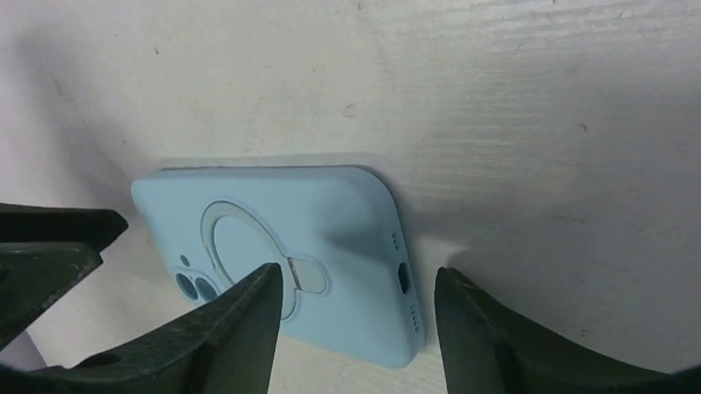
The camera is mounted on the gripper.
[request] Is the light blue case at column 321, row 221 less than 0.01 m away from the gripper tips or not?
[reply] no
